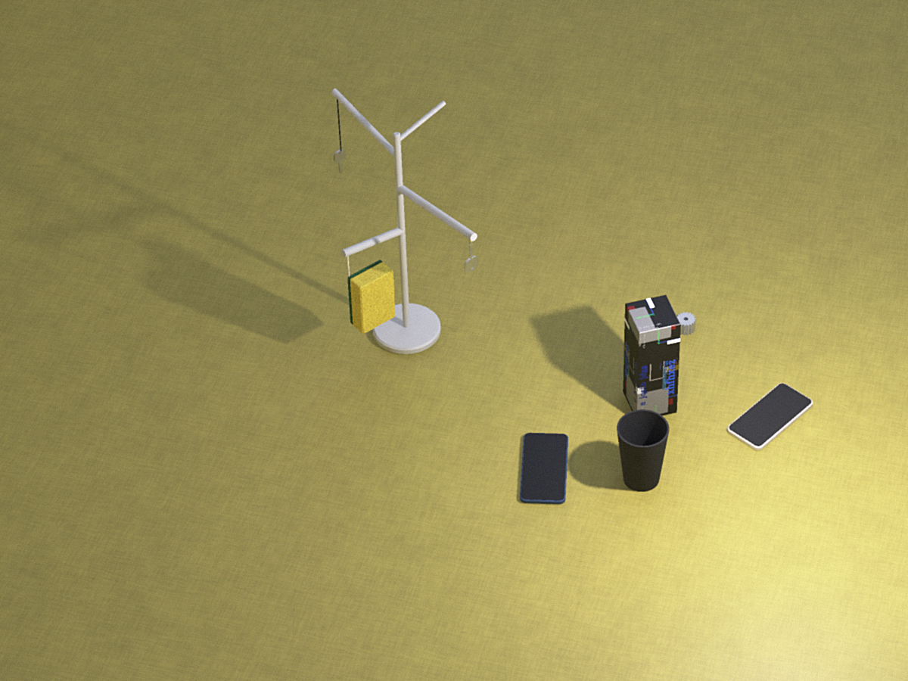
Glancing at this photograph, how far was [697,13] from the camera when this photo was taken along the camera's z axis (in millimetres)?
5088

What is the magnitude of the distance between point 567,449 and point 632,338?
8.01 inches

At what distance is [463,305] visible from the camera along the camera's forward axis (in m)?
4.54

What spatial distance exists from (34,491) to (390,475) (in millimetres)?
553

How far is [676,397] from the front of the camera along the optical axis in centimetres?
432.6

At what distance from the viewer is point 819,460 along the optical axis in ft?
14.01

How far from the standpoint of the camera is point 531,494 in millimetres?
4222

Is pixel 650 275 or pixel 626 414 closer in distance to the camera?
pixel 626 414

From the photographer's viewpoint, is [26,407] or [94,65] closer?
[26,407]

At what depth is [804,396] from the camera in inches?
171.54

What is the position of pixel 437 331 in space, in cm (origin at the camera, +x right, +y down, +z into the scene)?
(-2.7, -1.5, 447.9)

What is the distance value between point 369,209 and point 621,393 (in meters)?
0.61

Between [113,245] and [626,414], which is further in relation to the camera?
[113,245]

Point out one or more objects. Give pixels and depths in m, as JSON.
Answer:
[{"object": "key", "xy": [471, 261], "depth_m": 4.203}, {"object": "sponge", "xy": [371, 296], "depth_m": 4.329}]

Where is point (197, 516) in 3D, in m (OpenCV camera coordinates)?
(-0.394, 0.271, 4.218)

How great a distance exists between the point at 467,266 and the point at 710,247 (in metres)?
0.59

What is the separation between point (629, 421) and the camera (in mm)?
4205

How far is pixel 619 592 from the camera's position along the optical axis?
160.88 inches
